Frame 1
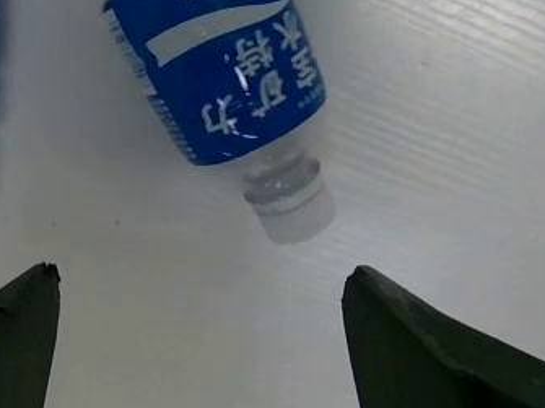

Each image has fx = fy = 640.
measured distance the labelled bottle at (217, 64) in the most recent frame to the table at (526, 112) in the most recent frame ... 139 millimetres
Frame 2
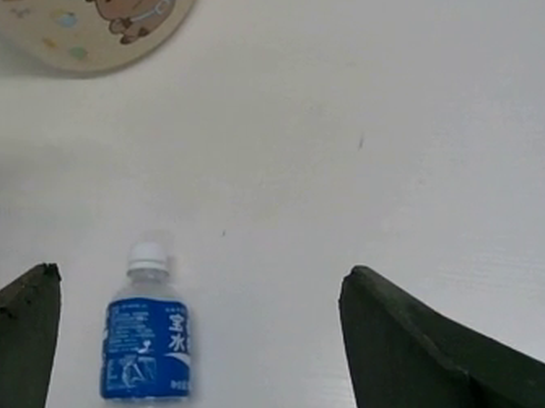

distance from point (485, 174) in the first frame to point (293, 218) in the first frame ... 84 millimetres
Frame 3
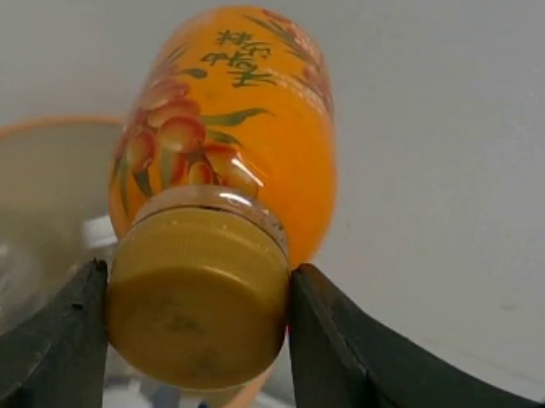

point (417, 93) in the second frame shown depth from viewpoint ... 524 millimetres
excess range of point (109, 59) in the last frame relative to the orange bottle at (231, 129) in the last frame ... 299 millimetres
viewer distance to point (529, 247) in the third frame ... 453 millimetres
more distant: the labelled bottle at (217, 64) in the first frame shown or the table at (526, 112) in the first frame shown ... The table
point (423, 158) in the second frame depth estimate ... 505 millimetres
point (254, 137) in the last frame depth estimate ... 157 millimetres
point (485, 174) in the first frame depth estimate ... 282 millimetres
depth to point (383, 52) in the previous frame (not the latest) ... 544 millimetres
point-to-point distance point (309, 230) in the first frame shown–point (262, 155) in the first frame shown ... 41 millimetres
